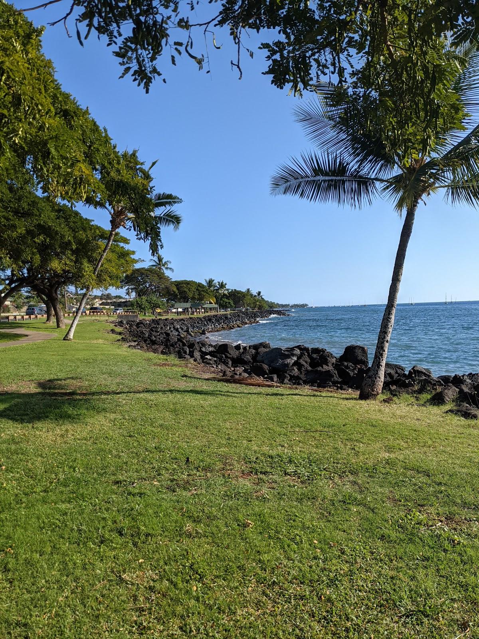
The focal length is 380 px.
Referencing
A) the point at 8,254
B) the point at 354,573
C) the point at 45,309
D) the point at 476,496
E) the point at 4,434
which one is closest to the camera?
the point at 354,573

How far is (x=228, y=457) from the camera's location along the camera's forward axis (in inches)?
196

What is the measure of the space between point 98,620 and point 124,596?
0.72 ft

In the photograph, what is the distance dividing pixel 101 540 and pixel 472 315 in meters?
85.9

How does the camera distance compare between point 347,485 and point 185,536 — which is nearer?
point 185,536

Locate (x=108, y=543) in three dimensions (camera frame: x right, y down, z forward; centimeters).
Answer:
(-106, 182, 309)

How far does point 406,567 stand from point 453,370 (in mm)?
16760

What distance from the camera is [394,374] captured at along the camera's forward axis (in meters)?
13.8

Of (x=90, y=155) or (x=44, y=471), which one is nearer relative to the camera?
(x=44, y=471)

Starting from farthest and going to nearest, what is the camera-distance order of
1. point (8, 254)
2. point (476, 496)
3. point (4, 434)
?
point (8, 254) > point (4, 434) > point (476, 496)

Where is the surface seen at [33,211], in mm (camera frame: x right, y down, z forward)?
(-9152, -4784, 16906)

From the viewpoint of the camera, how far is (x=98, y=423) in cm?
623

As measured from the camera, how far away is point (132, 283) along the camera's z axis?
253 feet

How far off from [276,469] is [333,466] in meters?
0.75

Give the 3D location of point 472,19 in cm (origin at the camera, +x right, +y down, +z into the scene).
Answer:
(176, -226, 287)

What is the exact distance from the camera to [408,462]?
197 inches

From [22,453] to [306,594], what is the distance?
3966mm

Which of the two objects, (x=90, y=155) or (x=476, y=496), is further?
(x=90, y=155)

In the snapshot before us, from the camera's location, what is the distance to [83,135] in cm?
652

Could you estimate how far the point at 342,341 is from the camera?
30.6 m

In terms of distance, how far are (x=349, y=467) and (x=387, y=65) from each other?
4608mm

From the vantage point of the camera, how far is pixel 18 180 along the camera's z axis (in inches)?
340

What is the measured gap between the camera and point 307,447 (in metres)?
5.45
